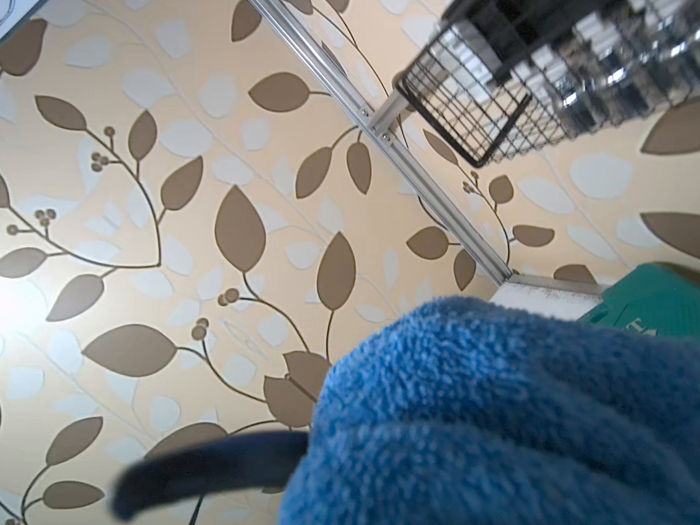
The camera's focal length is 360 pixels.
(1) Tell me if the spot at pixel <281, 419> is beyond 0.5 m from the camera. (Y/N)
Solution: Y.
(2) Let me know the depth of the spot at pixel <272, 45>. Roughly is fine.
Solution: Approximately 0.72 m.
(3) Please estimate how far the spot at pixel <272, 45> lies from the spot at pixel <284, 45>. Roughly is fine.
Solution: About 0.02 m.
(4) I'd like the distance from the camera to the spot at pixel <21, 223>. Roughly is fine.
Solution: Depth: 0.65 m.
